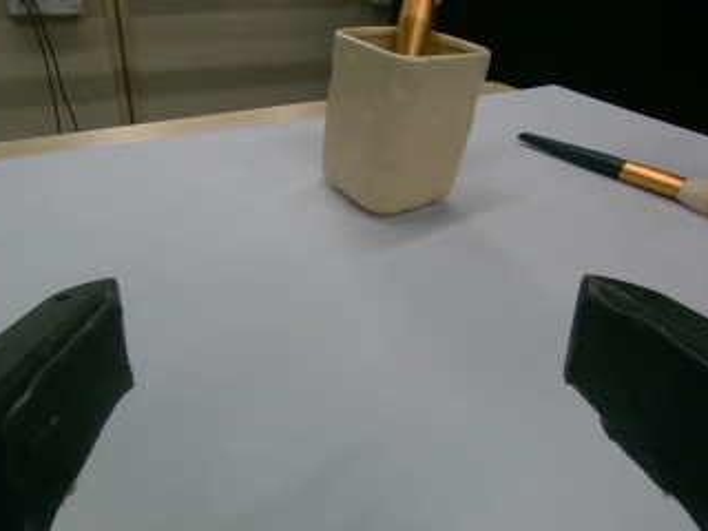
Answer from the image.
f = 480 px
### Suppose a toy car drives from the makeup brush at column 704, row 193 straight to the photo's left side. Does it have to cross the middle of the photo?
Yes.

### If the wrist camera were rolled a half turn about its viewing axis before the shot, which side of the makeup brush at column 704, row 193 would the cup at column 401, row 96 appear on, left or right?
Right.

